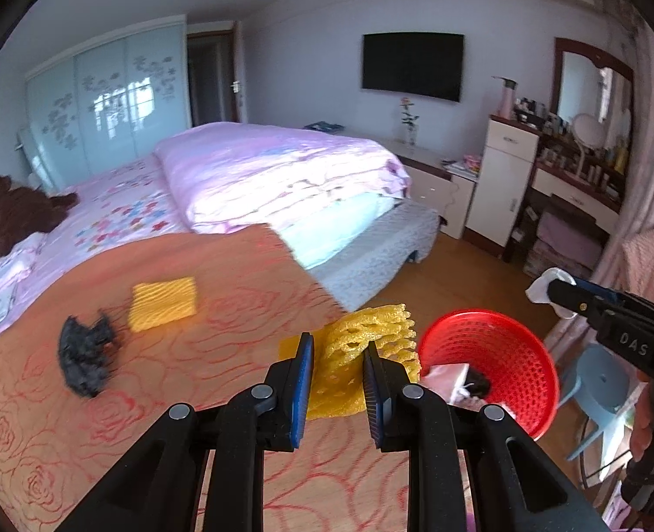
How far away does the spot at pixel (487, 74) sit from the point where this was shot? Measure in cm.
117.2 cm
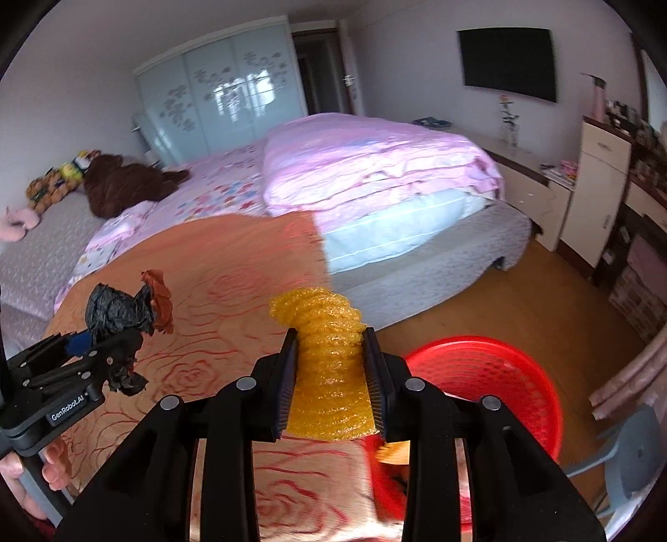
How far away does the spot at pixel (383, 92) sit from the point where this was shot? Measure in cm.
276.1 cm
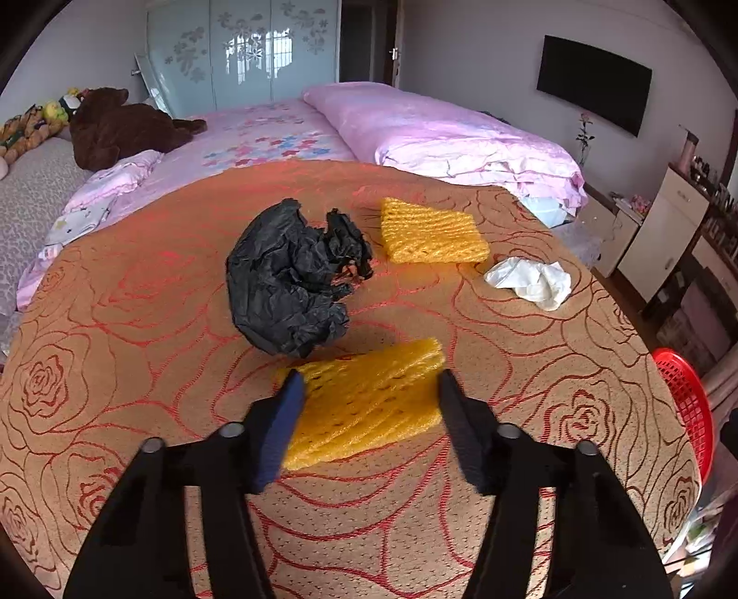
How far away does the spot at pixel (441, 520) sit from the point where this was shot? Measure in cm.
9.2 cm
